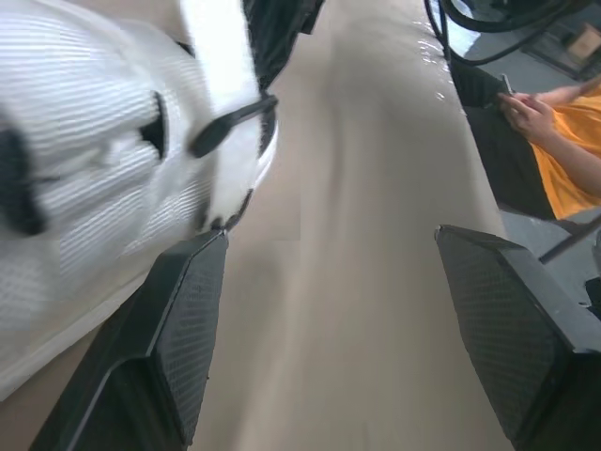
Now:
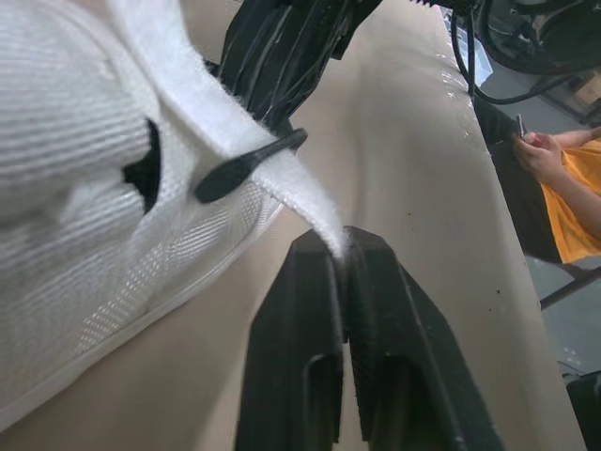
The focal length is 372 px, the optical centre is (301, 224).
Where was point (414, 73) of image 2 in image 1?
[389, 42]
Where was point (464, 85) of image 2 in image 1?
[440, 49]
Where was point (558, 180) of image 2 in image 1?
[548, 139]
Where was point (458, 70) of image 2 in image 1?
[434, 36]
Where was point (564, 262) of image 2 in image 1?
[558, 218]
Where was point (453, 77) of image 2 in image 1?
[429, 43]
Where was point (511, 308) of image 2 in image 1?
hidden
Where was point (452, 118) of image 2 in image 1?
[427, 83]
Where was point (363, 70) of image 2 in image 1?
[338, 43]
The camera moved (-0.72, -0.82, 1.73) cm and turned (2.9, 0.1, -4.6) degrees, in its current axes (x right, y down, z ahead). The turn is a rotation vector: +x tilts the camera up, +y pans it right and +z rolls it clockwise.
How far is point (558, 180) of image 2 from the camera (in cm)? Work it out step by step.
In image 1: (548, 139)
Lens distortion: small
Corrected for the turn = (548, 139) rotated by (-2.9, -0.1, 4.6) degrees = (550, 178)
Shift in x = 550 - 558 = -8 px, too small to triangulate
Estimated depth ≈ 83.9 cm
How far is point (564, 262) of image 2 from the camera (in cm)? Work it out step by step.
In image 1: (558, 218)
Lens distortion: small
Corrected for the turn = (558, 218) rotated by (-2.9, -0.1, 4.6) degrees = (556, 257)
Shift in x = 556 - 564 = -8 px, too small to triangulate
Estimated depth ≈ 87.2 cm
